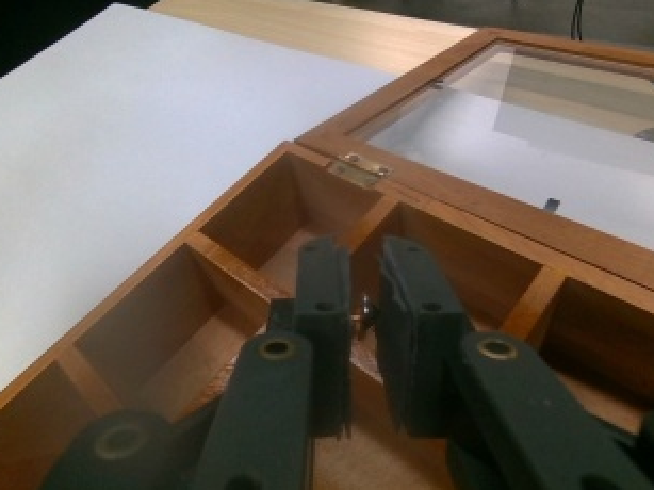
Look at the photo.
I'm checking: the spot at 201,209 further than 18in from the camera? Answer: No
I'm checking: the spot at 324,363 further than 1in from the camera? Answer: Yes
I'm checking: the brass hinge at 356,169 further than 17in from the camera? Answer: No
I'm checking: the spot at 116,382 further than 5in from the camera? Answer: Yes
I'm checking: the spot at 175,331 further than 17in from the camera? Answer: No
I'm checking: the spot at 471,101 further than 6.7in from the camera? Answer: Yes
